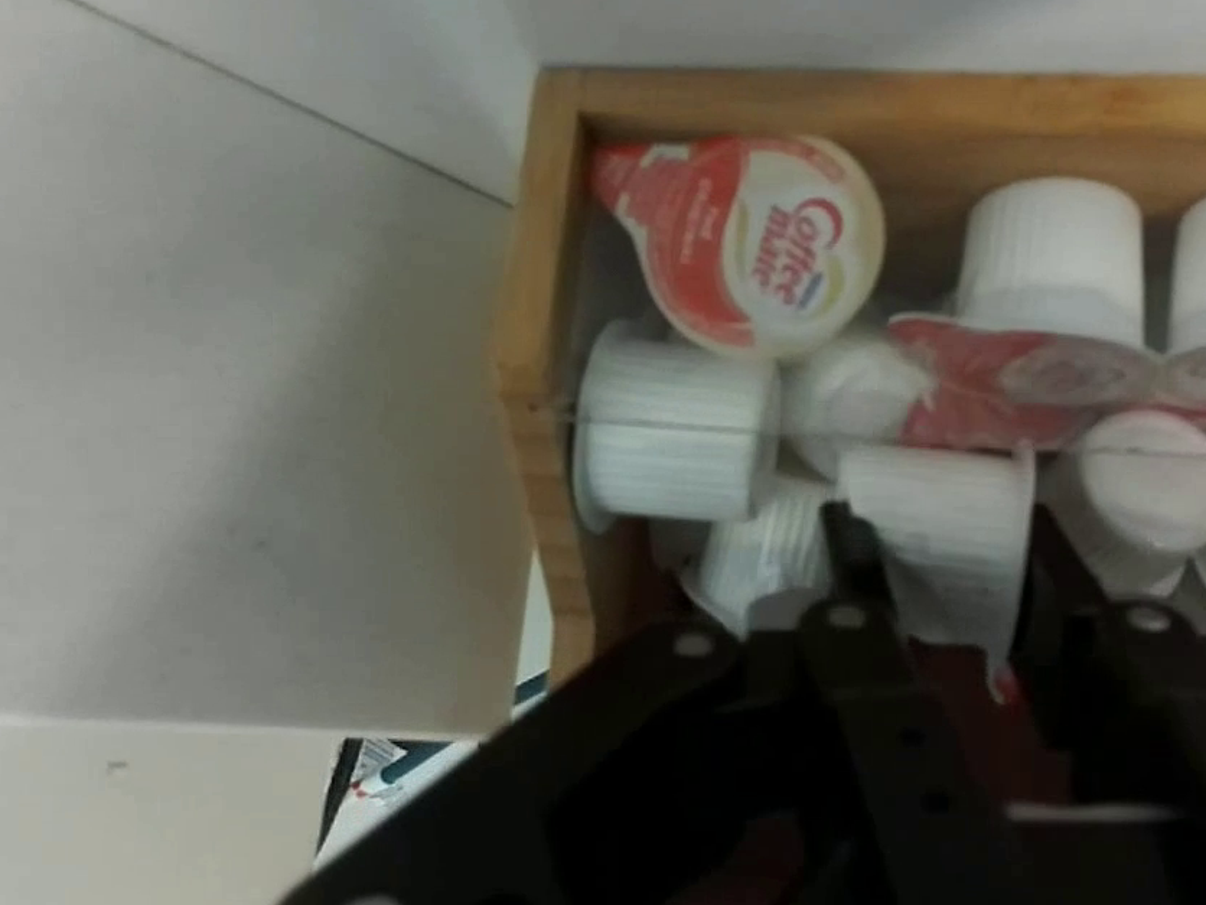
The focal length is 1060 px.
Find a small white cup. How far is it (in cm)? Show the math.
Location: (680, 404)
Edge pixels: (576, 423), (776, 441)
Size in the image = √((776 − 576)² + (441 − 423)²) = 201 px
Real size ≈ 2.9 cm
Distance from the camera = focal length × real size / size in the image = 1060 × 2.9 / 201 = 15.3 cm
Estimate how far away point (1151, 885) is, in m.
0.088
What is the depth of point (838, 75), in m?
0.147
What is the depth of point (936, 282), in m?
0.180
